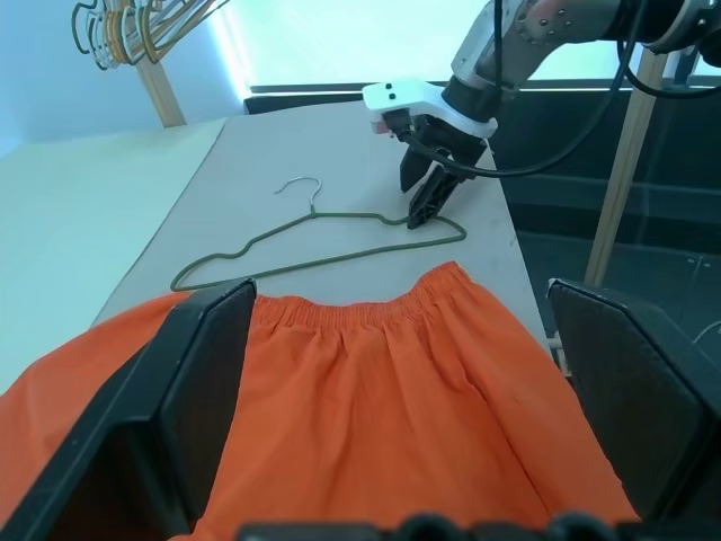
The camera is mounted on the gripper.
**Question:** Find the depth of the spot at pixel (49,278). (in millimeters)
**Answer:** 495 millimeters

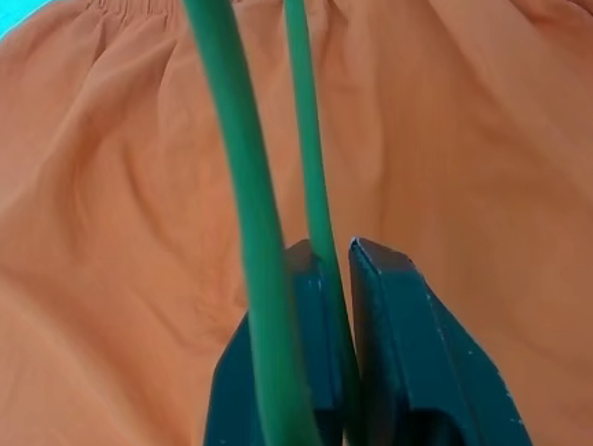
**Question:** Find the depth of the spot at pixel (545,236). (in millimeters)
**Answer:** 198 millimeters

